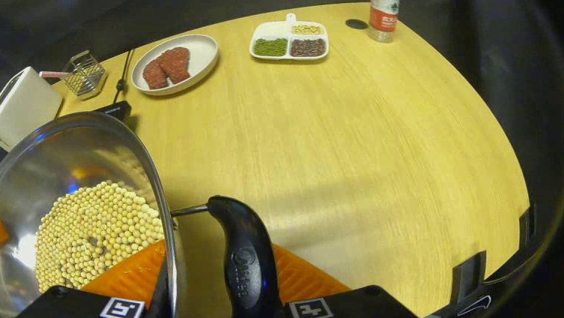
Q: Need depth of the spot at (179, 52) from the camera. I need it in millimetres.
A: 454 millimetres, roughly.
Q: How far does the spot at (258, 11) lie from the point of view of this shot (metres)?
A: Close to 0.556 metres.
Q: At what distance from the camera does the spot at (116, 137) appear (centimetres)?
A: The spot at (116, 137) sits about 13.7 centimetres away.
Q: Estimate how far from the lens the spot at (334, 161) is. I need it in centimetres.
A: Around 31.4 centimetres.
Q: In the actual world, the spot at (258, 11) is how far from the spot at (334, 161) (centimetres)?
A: Best guess: 53.8 centimetres.
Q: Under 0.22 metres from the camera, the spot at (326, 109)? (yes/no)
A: No
